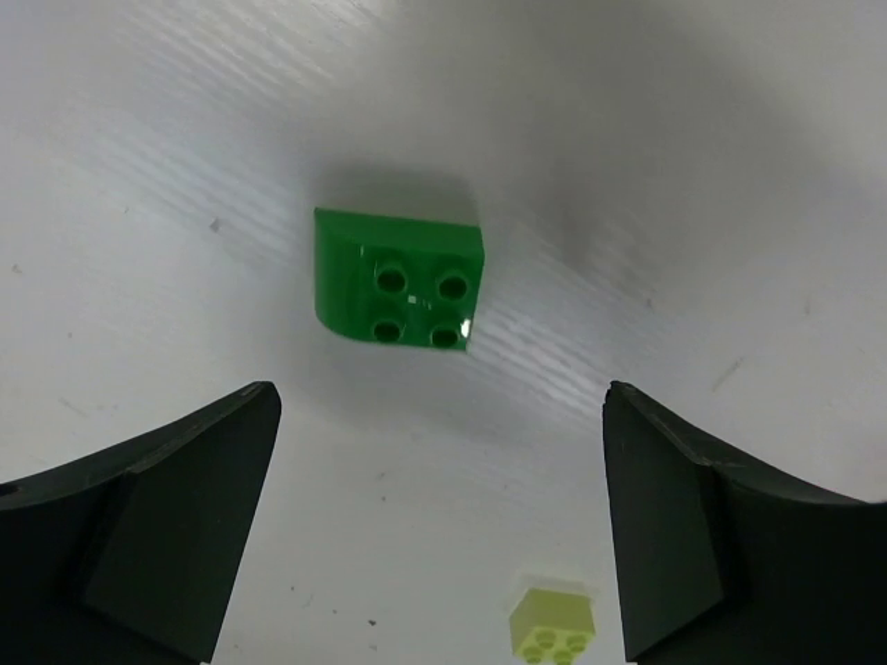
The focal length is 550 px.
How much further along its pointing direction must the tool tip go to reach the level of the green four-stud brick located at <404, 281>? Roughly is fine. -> 2 cm
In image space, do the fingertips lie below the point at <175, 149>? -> yes
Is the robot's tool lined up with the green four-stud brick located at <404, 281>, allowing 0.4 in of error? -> no
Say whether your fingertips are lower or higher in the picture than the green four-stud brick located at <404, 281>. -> lower
